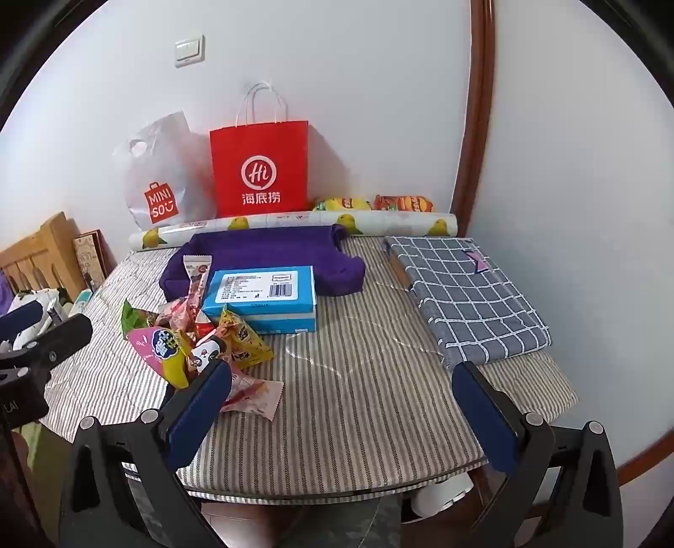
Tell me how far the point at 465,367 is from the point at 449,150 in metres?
0.759

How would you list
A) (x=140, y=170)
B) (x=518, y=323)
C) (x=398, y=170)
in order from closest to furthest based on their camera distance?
(x=518, y=323) < (x=140, y=170) < (x=398, y=170)

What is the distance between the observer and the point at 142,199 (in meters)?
0.488

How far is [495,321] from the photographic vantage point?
1.200 feet

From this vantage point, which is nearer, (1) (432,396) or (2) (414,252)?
(1) (432,396)

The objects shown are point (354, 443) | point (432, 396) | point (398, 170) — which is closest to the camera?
point (354, 443)

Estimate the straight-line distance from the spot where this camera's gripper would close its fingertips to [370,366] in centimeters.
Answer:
20.2

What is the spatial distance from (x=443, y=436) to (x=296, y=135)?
603 millimetres

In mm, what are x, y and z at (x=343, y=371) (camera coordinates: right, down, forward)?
(1, 104, 310)

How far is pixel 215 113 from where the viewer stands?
50.4 centimetres

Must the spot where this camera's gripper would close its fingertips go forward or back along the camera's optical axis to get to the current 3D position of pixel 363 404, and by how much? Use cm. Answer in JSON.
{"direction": "forward", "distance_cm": 14.6}

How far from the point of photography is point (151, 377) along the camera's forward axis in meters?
0.266

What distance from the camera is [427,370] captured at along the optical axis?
314 millimetres

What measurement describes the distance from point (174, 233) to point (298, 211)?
0.315 metres

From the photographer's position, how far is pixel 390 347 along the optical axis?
13.50 inches

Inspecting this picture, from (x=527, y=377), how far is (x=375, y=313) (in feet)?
0.858

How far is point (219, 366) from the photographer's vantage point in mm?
93

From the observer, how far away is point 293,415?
0.846 ft

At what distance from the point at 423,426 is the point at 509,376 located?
0.156 meters

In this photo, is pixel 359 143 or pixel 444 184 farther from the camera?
pixel 444 184

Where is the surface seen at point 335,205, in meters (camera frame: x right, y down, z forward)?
(-0.020, -0.211, 0.649)

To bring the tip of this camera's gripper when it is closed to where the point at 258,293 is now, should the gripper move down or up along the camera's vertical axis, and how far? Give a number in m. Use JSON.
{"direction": "up", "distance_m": 0.028}

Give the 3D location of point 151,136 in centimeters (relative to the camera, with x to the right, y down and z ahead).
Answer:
(-42.1, -33.0, 38.1)

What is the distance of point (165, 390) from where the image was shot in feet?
0.839

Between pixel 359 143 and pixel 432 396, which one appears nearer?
pixel 432 396

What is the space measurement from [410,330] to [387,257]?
217mm

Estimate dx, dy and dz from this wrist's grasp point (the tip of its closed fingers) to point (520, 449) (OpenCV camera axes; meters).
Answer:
(0.052, 0.011, -0.077)
